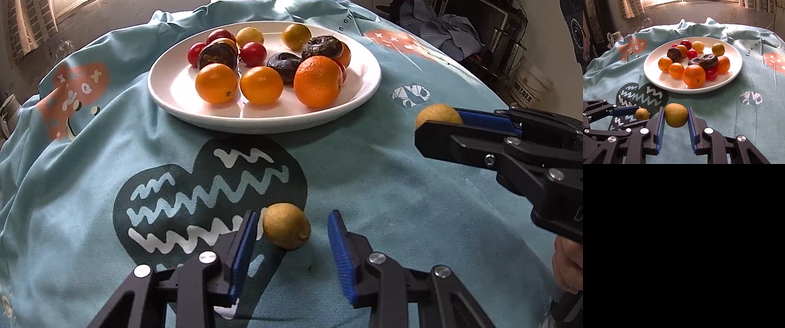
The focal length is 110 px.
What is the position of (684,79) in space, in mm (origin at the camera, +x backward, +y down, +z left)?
(-216, -4, -1)

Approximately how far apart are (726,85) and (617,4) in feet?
5.388

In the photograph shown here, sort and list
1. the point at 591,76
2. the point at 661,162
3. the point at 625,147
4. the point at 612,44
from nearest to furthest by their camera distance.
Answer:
the point at 625,147 < the point at 661,162 < the point at 591,76 < the point at 612,44

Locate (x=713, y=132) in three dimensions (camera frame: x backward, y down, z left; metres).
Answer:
(-0.075, 0.038, -0.023)

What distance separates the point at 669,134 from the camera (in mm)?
164

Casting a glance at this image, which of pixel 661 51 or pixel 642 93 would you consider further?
pixel 661 51

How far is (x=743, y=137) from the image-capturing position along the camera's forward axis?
66 mm

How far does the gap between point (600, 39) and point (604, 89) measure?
1587mm

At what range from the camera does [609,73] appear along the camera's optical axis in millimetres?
317

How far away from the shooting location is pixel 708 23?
498mm

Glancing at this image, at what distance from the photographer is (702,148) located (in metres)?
0.064

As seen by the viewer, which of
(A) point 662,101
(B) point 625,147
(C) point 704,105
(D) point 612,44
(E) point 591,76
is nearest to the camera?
(B) point 625,147

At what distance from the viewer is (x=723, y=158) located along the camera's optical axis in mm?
50

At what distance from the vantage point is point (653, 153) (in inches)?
2.43

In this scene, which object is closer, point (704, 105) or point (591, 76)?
point (704, 105)

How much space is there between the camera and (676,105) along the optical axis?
0.383ft

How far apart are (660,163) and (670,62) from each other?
0.217 m

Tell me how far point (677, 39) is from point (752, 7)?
66.0 cm

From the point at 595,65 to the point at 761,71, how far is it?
626 mm

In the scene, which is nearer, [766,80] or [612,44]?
[766,80]

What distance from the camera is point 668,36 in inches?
16.18

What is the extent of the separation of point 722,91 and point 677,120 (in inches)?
5.24

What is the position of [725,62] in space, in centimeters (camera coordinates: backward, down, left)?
(-22.6, -4.2, -9.0)
